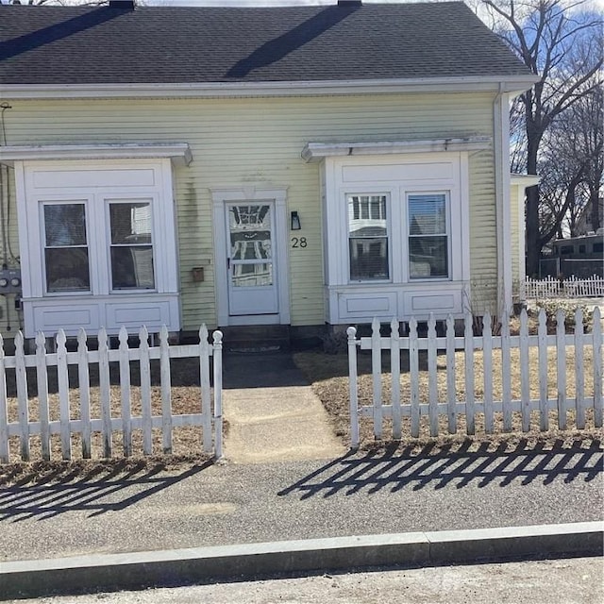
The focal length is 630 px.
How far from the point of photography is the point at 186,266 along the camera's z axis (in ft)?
37.2

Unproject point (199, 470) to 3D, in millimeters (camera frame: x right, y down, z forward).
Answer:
(-791, 1302, 4867)

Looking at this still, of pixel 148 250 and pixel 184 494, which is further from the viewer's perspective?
pixel 148 250

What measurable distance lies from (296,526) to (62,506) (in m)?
1.61

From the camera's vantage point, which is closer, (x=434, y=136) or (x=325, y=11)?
(x=434, y=136)

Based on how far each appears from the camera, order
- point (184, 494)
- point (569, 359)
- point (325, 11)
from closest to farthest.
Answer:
point (184, 494)
point (569, 359)
point (325, 11)

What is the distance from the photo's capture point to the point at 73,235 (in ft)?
34.0

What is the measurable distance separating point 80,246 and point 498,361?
6818 mm

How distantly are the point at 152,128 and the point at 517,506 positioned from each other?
9.21 m

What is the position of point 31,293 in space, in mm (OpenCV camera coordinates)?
(-4387, -145, 10219)

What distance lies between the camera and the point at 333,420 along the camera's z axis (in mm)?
6207

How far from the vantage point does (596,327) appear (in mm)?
5406

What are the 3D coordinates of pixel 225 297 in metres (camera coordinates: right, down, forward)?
(-1.41, -0.08, 11.56)

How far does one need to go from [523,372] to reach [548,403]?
0.36 metres

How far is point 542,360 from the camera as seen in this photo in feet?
17.5

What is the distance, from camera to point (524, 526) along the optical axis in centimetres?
377

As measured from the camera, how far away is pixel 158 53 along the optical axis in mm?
11977

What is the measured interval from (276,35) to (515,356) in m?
8.26

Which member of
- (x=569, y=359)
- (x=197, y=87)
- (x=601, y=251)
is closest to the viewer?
(x=569, y=359)

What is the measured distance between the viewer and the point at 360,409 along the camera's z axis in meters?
5.26

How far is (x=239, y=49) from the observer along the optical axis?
12227 millimetres

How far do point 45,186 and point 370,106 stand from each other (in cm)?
575

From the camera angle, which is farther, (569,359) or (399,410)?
(569,359)
